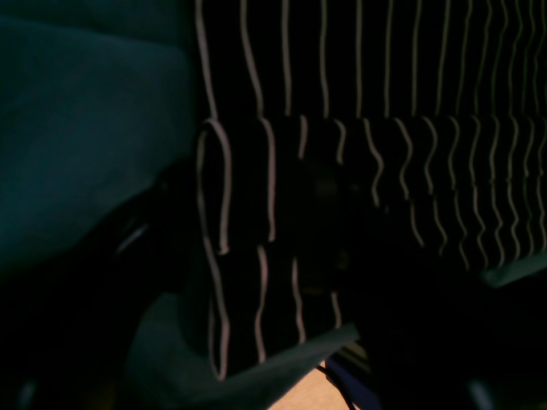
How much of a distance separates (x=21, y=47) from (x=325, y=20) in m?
0.152

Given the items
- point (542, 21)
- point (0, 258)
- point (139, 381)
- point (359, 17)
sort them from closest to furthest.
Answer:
point (0, 258)
point (139, 381)
point (359, 17)
point (542, 21)

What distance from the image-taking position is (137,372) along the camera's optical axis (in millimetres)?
142

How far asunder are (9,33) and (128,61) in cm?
4.4

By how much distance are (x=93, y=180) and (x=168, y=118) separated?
4.4 centimetres

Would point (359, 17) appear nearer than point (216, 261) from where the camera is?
No

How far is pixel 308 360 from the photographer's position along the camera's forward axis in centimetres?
19.2

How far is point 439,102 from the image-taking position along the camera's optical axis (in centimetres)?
23.5

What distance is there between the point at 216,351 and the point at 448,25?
27.0 centimetres

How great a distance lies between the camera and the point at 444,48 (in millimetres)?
231

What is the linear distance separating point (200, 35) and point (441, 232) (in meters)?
0.212

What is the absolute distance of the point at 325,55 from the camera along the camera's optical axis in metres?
0.181

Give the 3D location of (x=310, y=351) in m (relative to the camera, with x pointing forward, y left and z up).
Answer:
(0.192, -0.023, -0.090)

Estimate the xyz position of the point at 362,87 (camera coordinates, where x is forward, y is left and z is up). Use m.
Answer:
(0.195, -0.054, 0.072)

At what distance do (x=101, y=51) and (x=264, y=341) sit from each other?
6.33 inches

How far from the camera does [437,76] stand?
230 millimetres

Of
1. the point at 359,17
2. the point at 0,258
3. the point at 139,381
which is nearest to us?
the point at 0,258

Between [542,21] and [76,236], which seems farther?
[542,21]

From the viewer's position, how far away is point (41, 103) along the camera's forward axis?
0.120 metres

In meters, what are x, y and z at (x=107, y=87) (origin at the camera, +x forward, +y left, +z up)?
(0.132, 0.073, 0.052)

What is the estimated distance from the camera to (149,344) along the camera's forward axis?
0.475 feet

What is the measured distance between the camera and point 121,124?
135 mm

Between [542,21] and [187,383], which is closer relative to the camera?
[187,383]
